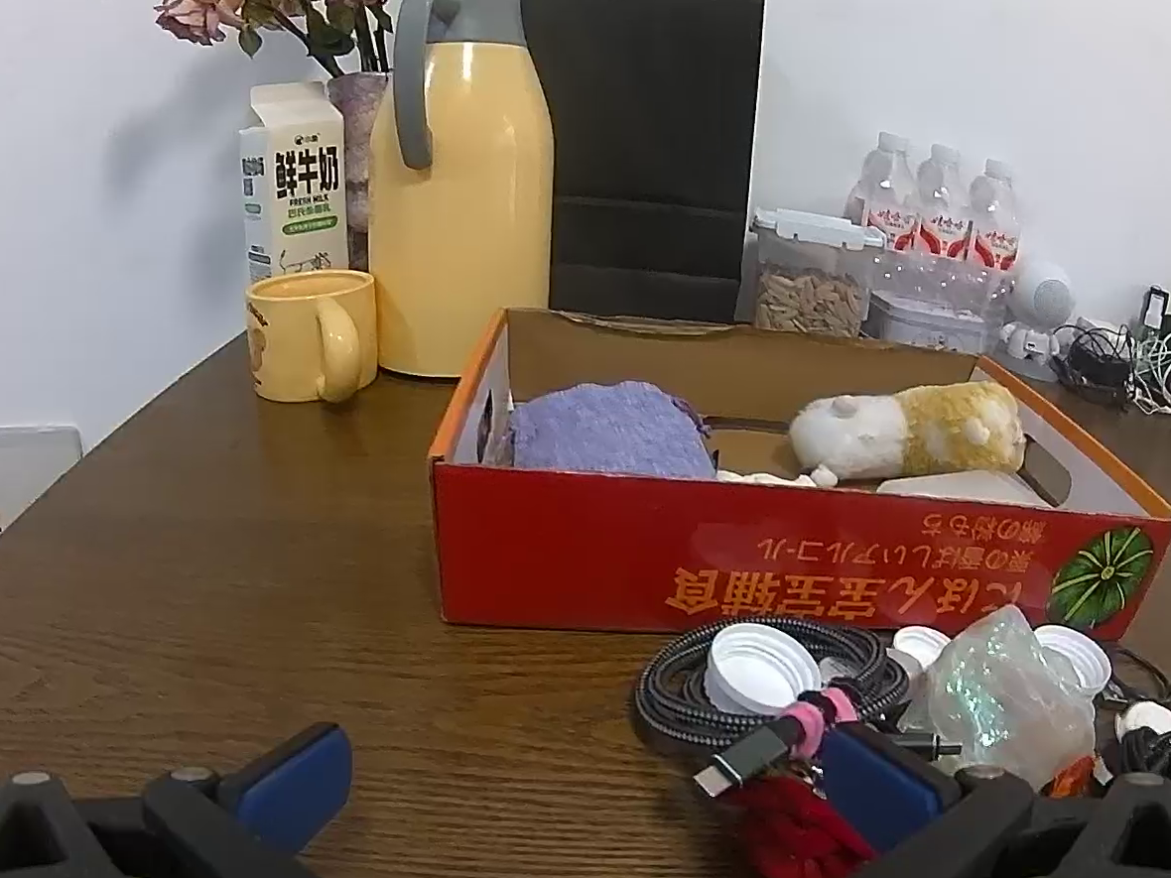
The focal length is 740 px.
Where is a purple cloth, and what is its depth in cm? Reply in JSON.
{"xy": [608, 427], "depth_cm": 36.0}
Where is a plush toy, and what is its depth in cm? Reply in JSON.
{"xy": [911, 432], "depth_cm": 39.0}
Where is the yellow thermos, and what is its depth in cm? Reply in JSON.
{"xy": [459, 182], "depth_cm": 45.9}
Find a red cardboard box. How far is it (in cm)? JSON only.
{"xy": [802, 568], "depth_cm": 27.2}
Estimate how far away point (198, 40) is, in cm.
41.8
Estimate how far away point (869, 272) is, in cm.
59.4
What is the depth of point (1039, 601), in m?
0.283
